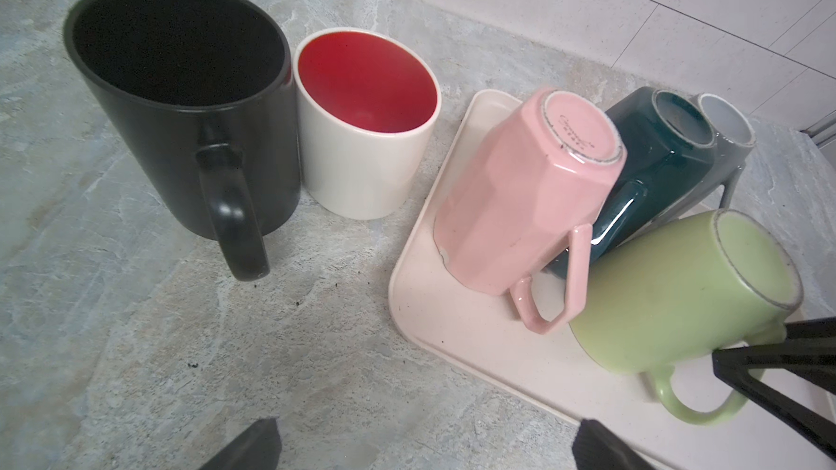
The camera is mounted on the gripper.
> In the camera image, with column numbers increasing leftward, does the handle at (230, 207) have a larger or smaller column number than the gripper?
Larger.
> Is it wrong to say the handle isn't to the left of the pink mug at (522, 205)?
Yes.
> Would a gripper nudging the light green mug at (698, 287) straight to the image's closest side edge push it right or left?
Right.
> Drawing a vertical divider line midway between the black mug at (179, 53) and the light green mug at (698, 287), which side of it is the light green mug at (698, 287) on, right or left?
Right.
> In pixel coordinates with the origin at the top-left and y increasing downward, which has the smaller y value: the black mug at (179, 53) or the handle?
The black mug.
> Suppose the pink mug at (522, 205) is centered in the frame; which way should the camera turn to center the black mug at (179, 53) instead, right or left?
Left.
